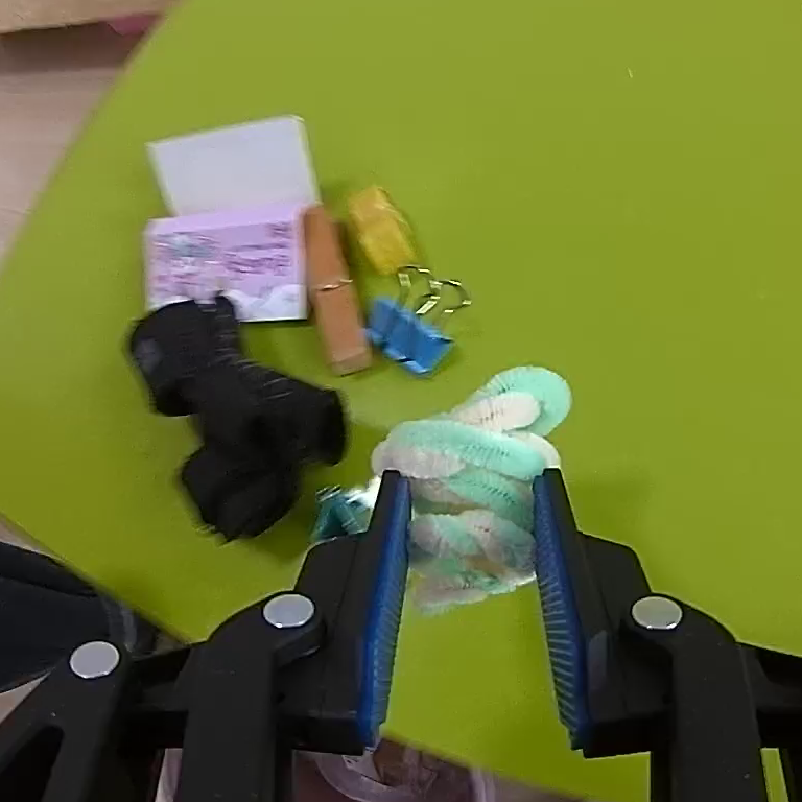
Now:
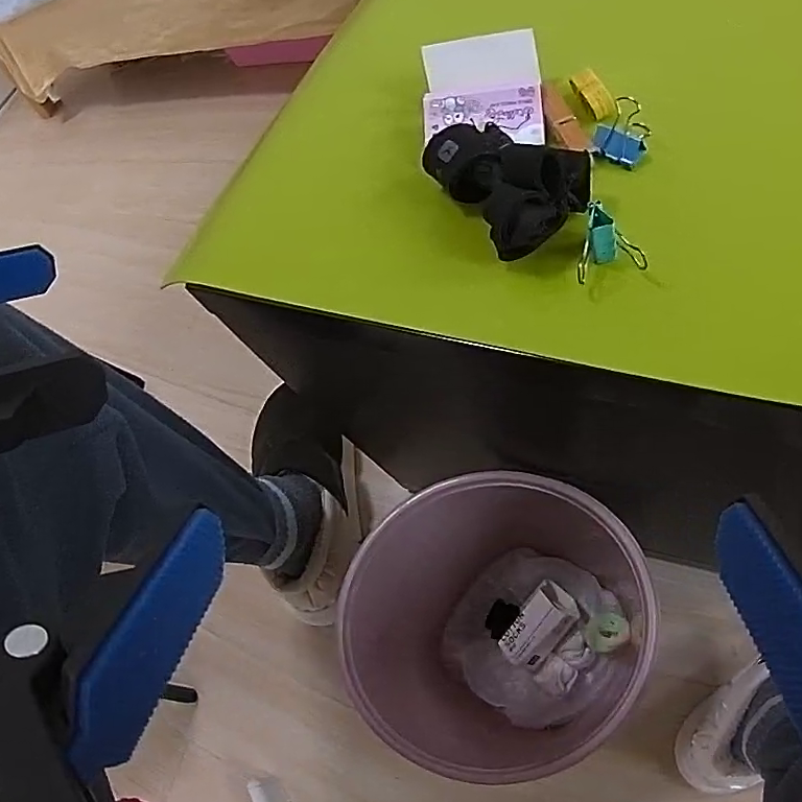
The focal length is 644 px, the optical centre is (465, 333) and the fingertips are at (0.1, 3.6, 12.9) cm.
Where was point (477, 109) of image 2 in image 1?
[214, 254]
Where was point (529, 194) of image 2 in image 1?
[238, 467]
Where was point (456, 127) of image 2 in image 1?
[170, 309]
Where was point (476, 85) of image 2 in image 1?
[218, 211]
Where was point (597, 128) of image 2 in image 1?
[378, 305]
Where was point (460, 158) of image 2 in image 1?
[162, 372]
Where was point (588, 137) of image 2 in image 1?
[363, 320]
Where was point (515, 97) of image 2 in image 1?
[264, 238]
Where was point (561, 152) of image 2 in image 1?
[285, 397]
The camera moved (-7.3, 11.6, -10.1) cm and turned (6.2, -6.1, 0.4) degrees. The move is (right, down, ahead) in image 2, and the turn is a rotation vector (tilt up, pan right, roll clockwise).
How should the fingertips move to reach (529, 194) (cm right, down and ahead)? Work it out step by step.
In image 1: (238, 467)
Lens distortion: small
Corrected for the turn = (238, 467) rotated by (-6.2, 6.1, -0.4) degrees = (309, 538)
Disparity in y = 538 - 194 = 344 px
Pixels from centre = 538 - 333 = 205 px
Depth = (focal length × move down - pixels from centre × move ahead) / disparity = (644 × 11.6 - 205 × (-10.1)) / 344 = (7470.4 - (-2070.5)) / 344 = 9540.9 / 344 = 27.7 cm
Right of the camera = (x - centre x) × depth / focal length = (529 - 465) × 27.7 / 644 = 2.8 cm
Down from the camera = (y - centre y) × depth / focal length = (194 - 333) × 27.7 / 644 = -6.0 cm
Offset = (right, down, depth) - fingertips = (2.8, -6.0, 27.7) - (0.1, 3.6, 12.9) = (2.7, -9.6, 14.8) cm
Is that point where the fingertips would close? no
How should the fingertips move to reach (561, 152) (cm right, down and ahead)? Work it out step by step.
In image 1: (285, 397)
Lens distortion: small
Corrected for the turn = (285, 397) rotated by (-6.2, 6.1, -0.4) degrees = (355, 467)
Disparity in y = 467 - 152 = 315 px
Pixels from centre = 467 - 333 = 134 px
Depth = (focal length × move down - pixels from centre × move ahead) / disparity = (644 × 11.6 - 134 × (-10.1)) / 315 = (7470.4 - (-1353.4)) / 315 = 8823.8 / 315 = 28.0 cm
Right of the camera ≈ 4.3 cm
Down from the camera ≈ -8.1 cm
Offset = (right, down, depth) - fingertips = (4.3, -8.1, 28.0) - (0.1, 3.6, 12.9) = (4.2, -11.7, 15.1) cm
Is that point where the fingertips would close? no
